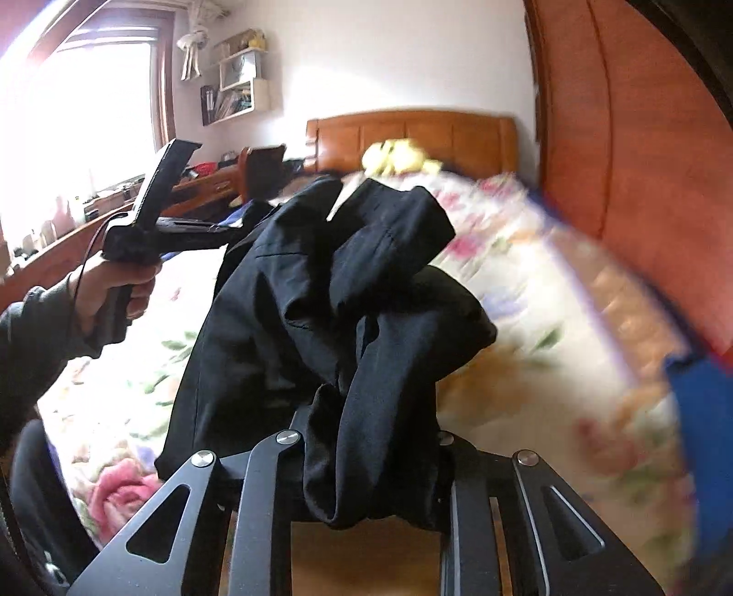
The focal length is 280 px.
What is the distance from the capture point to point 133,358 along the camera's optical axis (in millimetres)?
442

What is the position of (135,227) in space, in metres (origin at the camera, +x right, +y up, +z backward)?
(-0.210, 0.076, -0.188)

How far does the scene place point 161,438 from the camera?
0.294 m

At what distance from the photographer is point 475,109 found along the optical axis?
4.716 ft

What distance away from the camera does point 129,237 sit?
185mm

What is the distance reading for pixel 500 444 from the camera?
22.2 centimetres

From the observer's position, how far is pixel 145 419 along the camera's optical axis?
1.052ft

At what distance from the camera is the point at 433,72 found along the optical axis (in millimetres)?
1374

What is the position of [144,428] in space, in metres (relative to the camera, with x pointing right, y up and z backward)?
(-0.333, -0.177, -0.305)

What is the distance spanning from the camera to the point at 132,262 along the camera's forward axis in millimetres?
197

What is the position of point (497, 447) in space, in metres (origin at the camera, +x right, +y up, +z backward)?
(0.121, -0.125, -0.220)

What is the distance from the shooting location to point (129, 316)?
0.690 ft
